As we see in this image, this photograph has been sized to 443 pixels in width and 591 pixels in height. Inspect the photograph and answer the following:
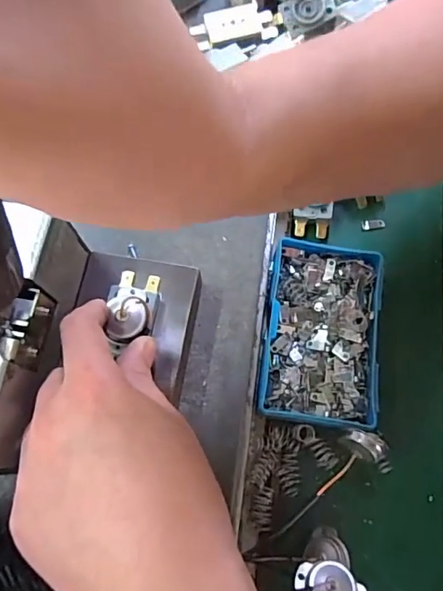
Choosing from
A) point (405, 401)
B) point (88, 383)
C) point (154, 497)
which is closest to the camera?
point (154, 497)

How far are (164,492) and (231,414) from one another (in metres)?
0.119

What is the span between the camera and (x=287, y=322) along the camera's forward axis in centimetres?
32.2

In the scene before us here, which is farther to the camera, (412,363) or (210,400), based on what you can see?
(412,363)

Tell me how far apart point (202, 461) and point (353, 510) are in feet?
0.497

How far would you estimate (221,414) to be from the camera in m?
0.285

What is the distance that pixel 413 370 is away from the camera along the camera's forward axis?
1.085 feet

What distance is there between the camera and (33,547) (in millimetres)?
186

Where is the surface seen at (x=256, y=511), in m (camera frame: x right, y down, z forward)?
(0.021, 0.126, 0.285)

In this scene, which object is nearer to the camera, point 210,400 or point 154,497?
point 154,497

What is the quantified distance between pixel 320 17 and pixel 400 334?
231 millimetres

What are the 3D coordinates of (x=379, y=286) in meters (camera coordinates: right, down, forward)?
(0.103, -0.006, 0.316)

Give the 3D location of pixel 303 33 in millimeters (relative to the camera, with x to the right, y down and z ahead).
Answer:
(60, -188, 351)

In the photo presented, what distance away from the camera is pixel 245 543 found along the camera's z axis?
287 millimetres

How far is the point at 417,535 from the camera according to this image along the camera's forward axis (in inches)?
11.43

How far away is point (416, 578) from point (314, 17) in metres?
0.369

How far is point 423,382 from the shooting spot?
0.328 meters

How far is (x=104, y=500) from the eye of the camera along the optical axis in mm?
171

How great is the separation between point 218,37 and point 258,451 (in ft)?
0.926

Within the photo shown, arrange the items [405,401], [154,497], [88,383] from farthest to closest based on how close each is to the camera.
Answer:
[405,401]
[88,383]
[154,497]

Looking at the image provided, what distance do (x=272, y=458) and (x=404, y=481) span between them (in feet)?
0.278

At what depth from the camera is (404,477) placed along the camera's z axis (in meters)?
0.304

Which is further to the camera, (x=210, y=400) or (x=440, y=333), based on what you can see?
(x=440, y=333)
